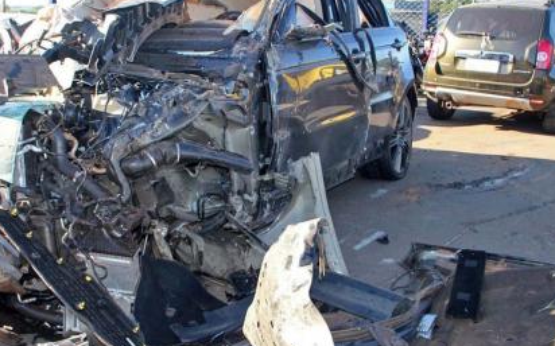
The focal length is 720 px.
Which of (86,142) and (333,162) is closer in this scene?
(86,142)

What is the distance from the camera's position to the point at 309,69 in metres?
5.15

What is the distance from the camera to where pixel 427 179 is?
7987mm

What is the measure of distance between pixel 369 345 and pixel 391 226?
316 centimetres

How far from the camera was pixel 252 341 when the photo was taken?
2939 millimetres

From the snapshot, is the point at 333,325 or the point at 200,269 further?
the point at 200,269

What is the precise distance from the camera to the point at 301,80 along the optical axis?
501 cm

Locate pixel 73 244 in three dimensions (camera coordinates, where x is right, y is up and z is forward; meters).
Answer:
(-0.96, -0.34, 3.32)

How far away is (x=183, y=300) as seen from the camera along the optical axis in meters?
3.68

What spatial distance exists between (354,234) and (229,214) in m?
2.06

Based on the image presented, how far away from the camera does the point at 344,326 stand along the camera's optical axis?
328 centimetres

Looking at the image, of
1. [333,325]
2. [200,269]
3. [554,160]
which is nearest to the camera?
[333,325]

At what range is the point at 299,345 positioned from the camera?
2.51m

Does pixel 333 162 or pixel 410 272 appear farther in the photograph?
pixel 333 162

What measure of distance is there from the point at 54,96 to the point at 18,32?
1620mm

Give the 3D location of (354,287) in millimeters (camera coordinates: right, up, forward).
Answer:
(389, -576, 3603)

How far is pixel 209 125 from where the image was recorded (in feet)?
14.0

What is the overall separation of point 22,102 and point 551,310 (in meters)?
2.82

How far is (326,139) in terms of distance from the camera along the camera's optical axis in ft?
18.0

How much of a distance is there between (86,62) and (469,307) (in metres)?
2.61

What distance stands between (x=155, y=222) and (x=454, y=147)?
680 cm

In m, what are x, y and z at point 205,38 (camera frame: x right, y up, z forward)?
(-0.49, 0.91, 4.87)

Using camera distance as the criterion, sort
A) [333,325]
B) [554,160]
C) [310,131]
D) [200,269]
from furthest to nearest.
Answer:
[554,160] > [310,131] > [200,269] > [333,325]
